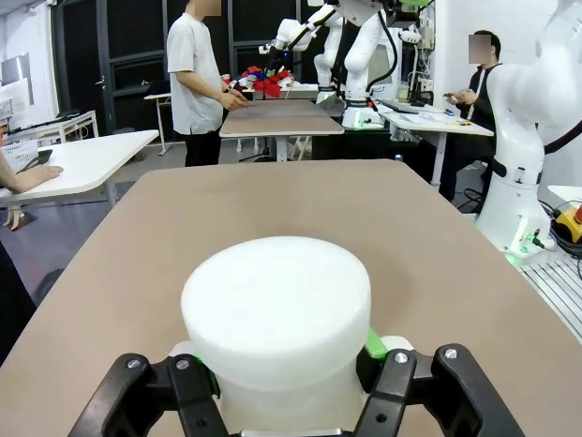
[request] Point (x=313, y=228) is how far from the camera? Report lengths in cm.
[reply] 47.0 centimeters.
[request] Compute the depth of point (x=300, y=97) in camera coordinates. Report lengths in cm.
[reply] 324.2 centimeters.
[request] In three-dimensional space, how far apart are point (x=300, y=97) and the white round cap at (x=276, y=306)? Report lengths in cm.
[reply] 338.0 centimeters.
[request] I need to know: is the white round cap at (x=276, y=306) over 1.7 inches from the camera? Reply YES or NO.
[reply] YES.
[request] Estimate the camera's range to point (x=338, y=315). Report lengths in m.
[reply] 0.093 meters.
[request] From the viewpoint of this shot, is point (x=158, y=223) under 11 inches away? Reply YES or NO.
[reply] NO.
